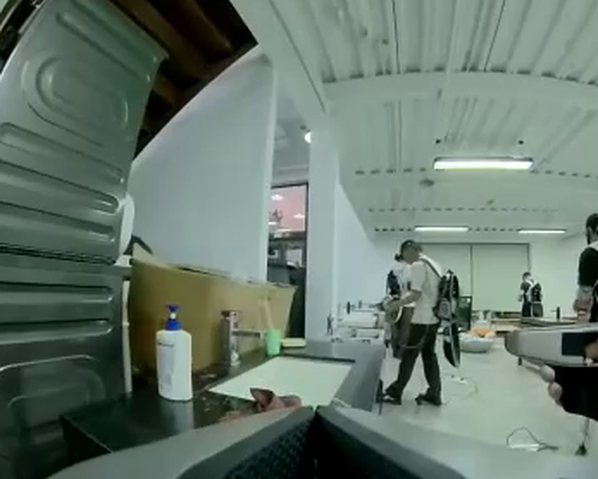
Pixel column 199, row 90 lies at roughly 1742 millimetres from the camera.
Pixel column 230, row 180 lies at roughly 1659 millimetres from the camera.
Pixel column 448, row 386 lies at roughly 2423 millimetres from the camera.
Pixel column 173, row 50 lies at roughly 1430 millimetres from the camera.
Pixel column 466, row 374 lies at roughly 2801 millimetres from the camera.
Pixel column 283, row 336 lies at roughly 1239 millimetres from the camera.
